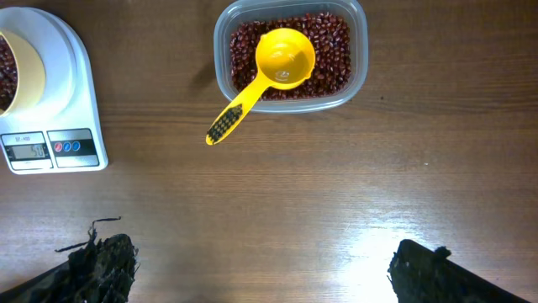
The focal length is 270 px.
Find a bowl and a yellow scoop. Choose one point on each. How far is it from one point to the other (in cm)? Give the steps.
Bowl: at (30, 70), depth ≈ 32.3 cm
Yellow scoop: at (284, 50), depth ≈ 30.3 cm
Difference in the image plane ≈ 30.2 cm
Depth difference = 32.3 - 30.3 = 2.0 cm
Distance = √(difference in the image plane² + depth difference²) = √(30.2² + 2.0²) = 30.3 cm
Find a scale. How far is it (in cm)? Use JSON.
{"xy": [51, 142], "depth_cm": 38.8}
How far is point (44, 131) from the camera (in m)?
0.38
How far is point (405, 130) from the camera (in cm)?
35.7
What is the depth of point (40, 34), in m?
0.34
